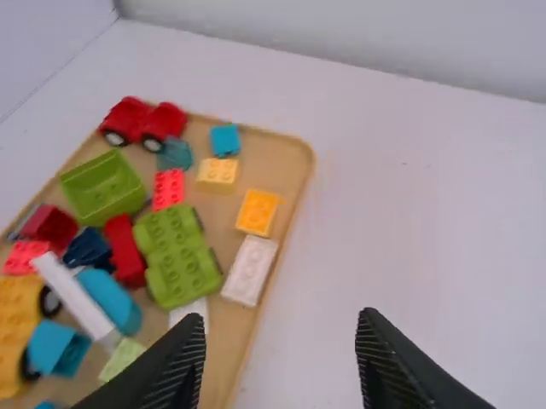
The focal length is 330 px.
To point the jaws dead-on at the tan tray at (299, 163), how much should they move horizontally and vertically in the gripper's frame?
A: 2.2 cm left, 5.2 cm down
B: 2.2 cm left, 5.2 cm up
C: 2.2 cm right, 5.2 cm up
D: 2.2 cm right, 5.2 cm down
D: 2.2 cm right, 5.2 cm down
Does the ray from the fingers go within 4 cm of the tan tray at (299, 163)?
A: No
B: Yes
A: No
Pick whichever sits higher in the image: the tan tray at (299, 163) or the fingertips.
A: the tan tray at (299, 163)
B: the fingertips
A: the tan tray at (299, 163)
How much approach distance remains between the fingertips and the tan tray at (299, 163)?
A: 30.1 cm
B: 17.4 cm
A: 30.1 cm
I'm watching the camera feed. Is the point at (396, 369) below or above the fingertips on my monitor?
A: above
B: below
B: below
